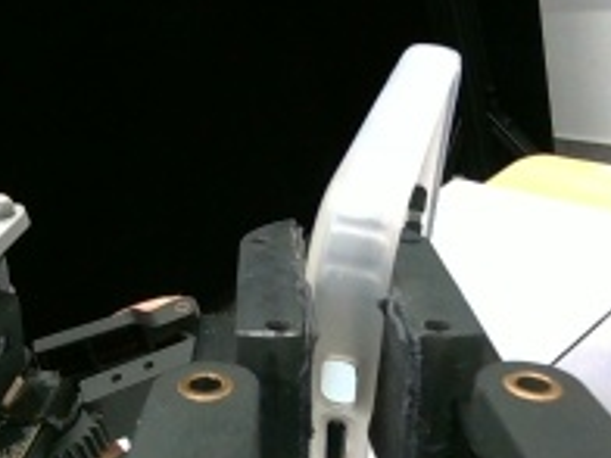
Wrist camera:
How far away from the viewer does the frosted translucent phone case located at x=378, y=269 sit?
around 0.091 m
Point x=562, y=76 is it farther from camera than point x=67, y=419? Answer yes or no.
yes
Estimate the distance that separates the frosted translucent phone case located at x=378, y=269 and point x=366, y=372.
around 0.015 m
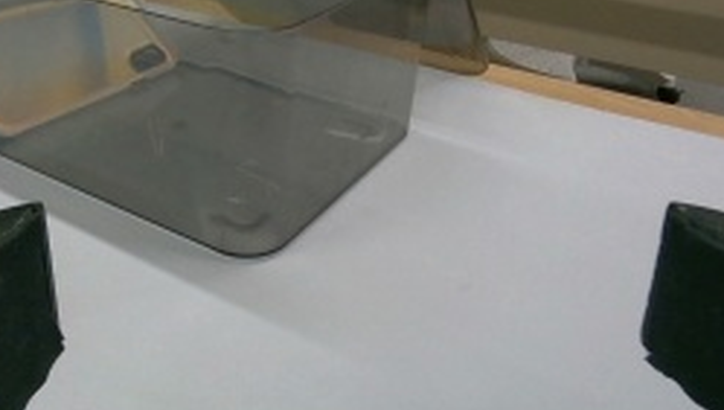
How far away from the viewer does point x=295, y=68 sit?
around 0.225 m
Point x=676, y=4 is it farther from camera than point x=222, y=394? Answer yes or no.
yes
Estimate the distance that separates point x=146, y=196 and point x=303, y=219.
around 0.070 m
